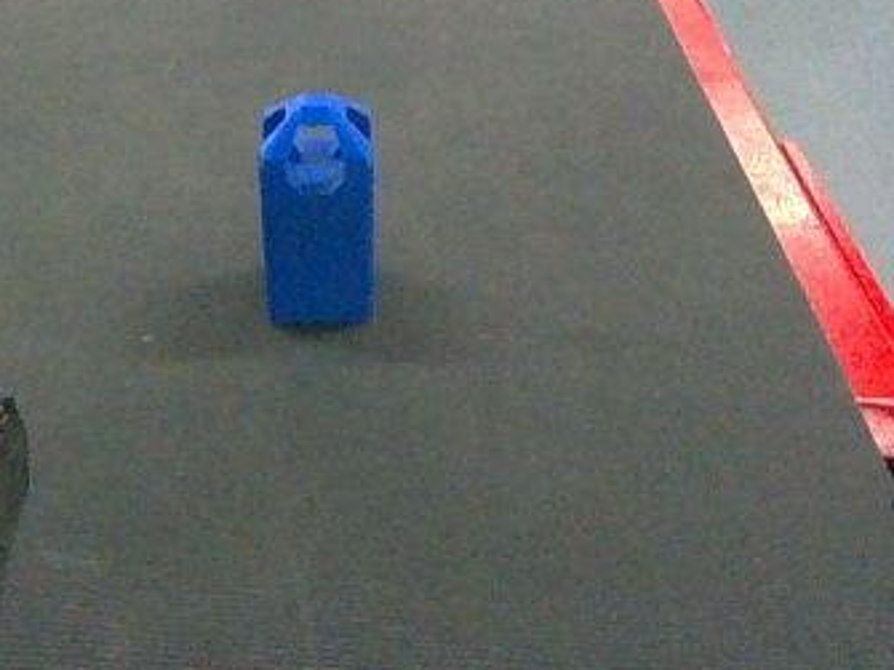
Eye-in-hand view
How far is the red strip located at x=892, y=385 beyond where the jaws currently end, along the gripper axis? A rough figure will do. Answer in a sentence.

Only counting the approach direction, the red strip located at x=892, y=385 is forward of the fingertip plane by 26 cm.

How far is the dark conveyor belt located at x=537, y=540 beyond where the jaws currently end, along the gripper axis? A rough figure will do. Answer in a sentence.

Only counting the approach direction, the dark conveyor belt located at x=537, y=540 is forward of the fingertip plane by 17 cm.

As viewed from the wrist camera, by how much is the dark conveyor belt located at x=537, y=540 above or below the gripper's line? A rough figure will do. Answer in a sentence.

The up/down offset of the dark conveyor belt located at x=537, y=540 from the tool axis, in the gripper frame, is 21 cm down.

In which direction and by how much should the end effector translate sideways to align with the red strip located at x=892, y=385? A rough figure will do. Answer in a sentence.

To line the gripper up with the red strip located at x=892, y=385, it needs to move 20 cm right.

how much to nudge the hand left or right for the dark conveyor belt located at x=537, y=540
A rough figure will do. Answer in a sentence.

The lateral shift required before the jaws line up with the dark conveyor belt located at x=537, y=540 is 5 cm right.

